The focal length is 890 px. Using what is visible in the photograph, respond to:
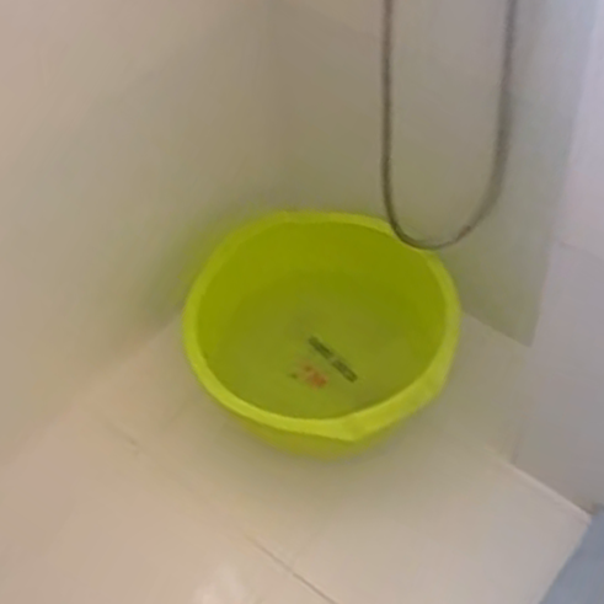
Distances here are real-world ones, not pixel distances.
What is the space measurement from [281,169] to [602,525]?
2.399ft

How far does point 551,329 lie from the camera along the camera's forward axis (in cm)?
143.0

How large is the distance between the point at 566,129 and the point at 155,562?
84.8 cm

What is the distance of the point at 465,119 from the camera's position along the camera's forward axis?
48.96 inches

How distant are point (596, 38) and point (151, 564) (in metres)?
0.943

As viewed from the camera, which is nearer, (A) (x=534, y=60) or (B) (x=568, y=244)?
(A) (x=534, y=60)

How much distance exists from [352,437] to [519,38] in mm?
574

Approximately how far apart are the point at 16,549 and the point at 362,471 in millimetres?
516

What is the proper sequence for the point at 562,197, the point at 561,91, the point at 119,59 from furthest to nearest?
the point at 119,59 → the point at 562,197 → the point at 561,91

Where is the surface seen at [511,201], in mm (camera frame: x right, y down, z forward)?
(324, -156, 1359)

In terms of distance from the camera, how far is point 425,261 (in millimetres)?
1384

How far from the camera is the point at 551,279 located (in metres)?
1.383

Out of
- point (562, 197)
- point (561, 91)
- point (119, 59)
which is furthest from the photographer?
point (119, 59)

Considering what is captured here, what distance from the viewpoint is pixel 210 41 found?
138.8cm

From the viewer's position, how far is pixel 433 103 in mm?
1259

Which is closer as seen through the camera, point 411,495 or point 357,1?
point 357,1

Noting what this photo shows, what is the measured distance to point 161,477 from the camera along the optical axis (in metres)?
1.412

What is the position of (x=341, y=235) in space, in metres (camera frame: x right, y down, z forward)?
(0.065, -0.109, 1.458)

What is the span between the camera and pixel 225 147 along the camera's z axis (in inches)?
58.07

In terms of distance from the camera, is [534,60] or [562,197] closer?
[534,60]

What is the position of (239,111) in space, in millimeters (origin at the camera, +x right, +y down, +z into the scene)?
(-103, -312, 1441)

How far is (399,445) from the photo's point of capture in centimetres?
141.6

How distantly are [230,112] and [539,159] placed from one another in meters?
0.507
